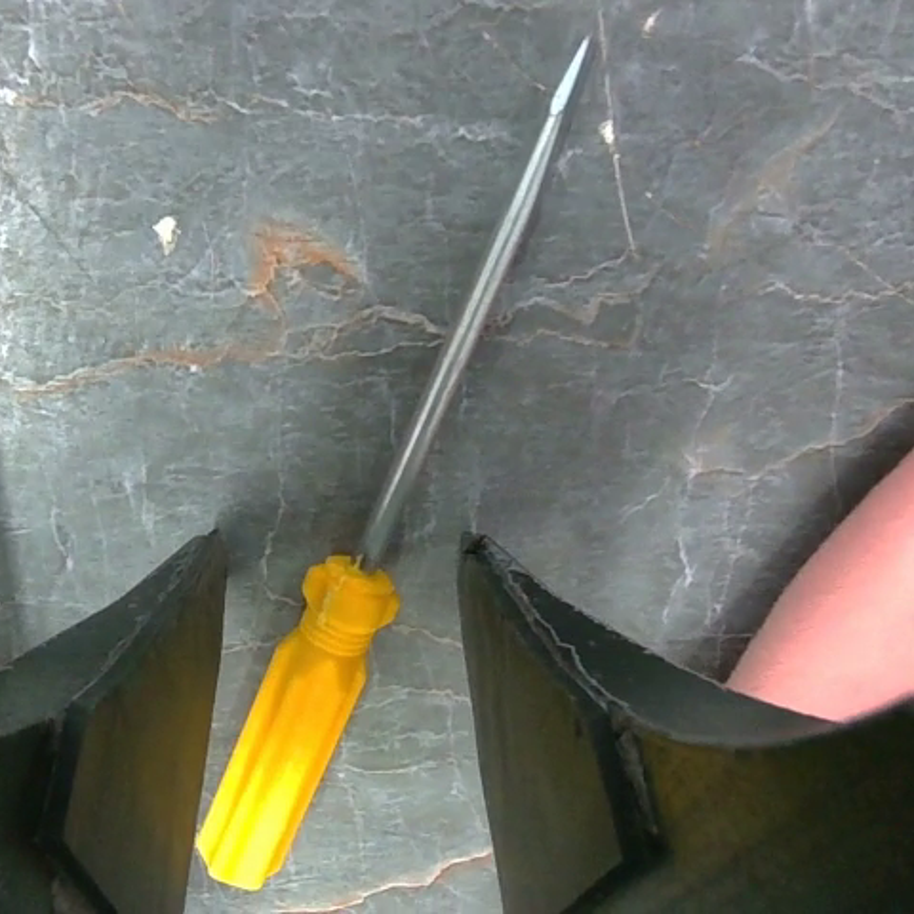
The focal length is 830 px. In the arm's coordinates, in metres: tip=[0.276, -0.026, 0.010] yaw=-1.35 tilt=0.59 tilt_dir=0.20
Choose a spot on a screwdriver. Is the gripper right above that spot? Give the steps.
Screwdriver: pixel (311, 686)
Where the gripper would land: (341, 548)
Offset right in the image ~ -0.005 m
Offset up in the image ~ -0.024 m
Image right, in the arm's axes = (cos(yaw), sin(yaw)) = (cos(-1.35), sin(-1.35)) = (0.219, -0.976)
Image up, in the arm's axes = (-sin(yaw), cos(yaw)) = (0.976, 0.219)
Move = offset right * image right + offset up * image up = -0.005 * (0.219, -0.976) + (-0.024) * (0.976, 0.219) = (-0.025, 0.000) m
Goal = tip + move = (0.276, -0.026) + (-0.025, 0.000) = (0.251, -0.026) m
Length of the move = sqrt((-0.025)**2 + 0.000**2) = 0.025 m
Lined up (within 0.02 m)? 0.025 >= 0.02, so no
